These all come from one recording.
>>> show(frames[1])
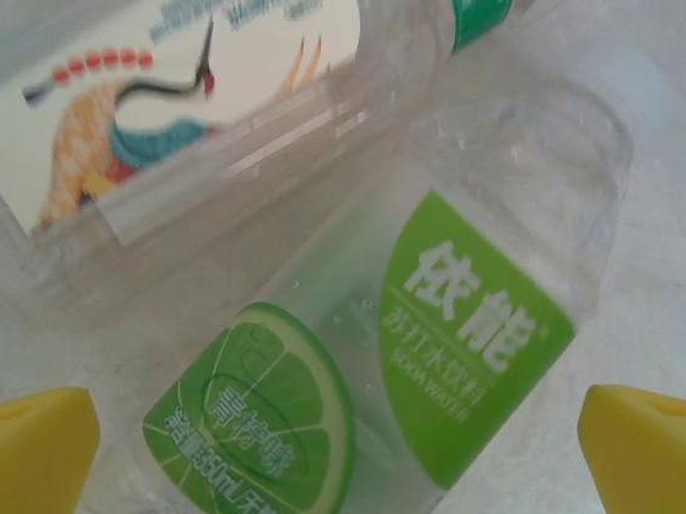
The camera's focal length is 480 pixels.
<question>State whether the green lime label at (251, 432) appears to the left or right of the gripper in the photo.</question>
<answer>left</answer>
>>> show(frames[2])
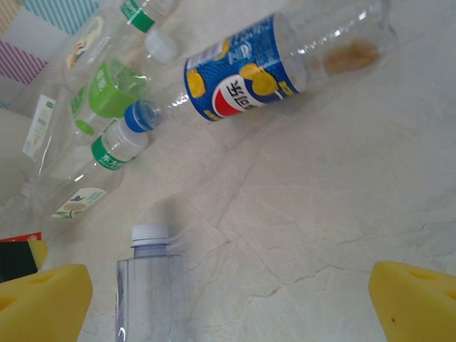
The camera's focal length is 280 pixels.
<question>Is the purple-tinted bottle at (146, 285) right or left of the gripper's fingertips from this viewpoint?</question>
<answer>left</answer>
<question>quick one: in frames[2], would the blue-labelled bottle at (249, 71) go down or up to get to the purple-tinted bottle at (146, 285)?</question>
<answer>down</answer>
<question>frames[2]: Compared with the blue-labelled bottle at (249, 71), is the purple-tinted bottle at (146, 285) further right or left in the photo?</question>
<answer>left</answer>
